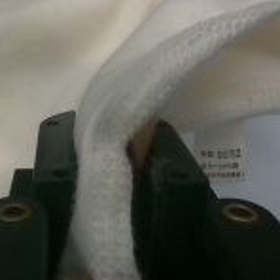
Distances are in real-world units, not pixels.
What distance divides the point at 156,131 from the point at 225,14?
0.112ft

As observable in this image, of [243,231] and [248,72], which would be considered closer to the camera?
[243,231]

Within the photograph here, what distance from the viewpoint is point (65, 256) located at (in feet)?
0.247

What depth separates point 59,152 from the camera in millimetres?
82

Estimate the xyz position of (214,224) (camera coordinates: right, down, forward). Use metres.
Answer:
(0.012, 0.014, 0.071)

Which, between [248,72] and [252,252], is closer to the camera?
[252,252]

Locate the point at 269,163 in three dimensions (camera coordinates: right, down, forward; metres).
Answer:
(0.066, 0.012, 0.231)

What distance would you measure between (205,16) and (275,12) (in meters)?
0.016

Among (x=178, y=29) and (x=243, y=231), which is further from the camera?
(x=178, y=29)

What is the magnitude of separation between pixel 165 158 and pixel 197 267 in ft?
0.068

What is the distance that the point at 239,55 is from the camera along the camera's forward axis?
100 millimetres

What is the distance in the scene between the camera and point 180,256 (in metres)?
0.078

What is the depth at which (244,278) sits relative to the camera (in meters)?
0.059

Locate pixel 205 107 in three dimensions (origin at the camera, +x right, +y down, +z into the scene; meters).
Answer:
(0.014, -0.008, 0.098)

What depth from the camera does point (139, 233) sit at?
0.268 ft

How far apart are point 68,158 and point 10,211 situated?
0.060 feet

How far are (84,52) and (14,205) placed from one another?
0.050 meters

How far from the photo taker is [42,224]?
6.5 centimetres

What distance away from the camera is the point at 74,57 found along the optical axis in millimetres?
105

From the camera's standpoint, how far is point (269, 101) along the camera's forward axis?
99 millimetres

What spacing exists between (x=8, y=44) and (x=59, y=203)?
50mm
